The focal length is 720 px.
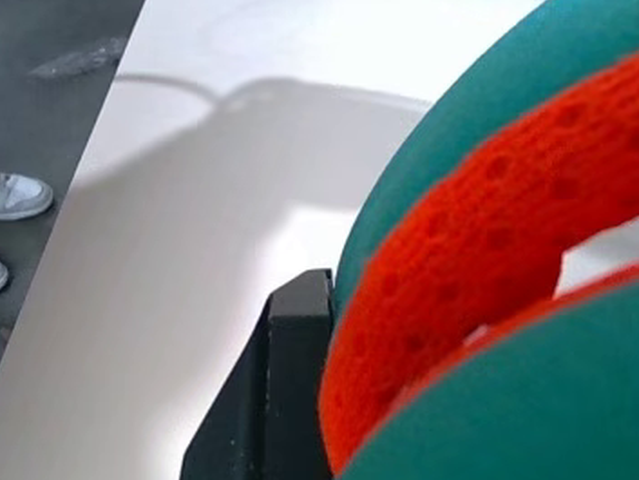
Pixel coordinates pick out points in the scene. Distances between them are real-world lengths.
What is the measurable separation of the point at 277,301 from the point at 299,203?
0.796 feet

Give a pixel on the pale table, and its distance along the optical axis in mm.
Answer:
(187, 265), 292 mm

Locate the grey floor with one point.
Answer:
(80, 9)

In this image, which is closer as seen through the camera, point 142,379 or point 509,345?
point 509,345

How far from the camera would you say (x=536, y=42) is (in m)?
0.063

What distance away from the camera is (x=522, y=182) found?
60 millimetres

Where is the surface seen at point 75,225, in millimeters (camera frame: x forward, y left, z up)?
(303, 105, 6)

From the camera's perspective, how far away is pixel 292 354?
0.072m

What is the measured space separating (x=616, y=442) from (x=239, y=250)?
0.257 m

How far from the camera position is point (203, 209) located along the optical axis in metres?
0.313

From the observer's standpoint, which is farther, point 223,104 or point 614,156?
point 223,104

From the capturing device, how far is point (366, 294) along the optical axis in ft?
0.211

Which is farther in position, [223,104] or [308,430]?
[223,104]

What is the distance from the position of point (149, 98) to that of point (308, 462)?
324mm

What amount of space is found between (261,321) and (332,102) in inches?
12.11

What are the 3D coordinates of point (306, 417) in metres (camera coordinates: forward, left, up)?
(0.066, 0.001, -0.016)

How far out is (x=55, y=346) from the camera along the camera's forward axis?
0.263m

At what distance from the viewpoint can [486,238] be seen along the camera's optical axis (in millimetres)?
62

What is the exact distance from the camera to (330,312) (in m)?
0.076
